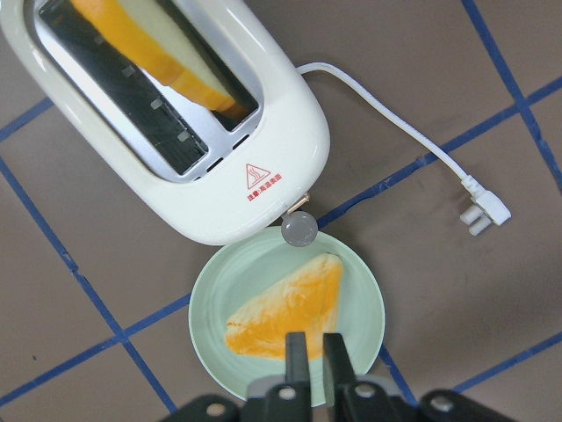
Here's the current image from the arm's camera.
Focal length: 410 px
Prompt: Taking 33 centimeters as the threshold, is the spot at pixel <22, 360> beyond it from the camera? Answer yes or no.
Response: Yes

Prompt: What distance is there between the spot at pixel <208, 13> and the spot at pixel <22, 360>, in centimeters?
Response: 44 centimeters

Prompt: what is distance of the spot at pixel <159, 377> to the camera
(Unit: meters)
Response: 0.45 meters

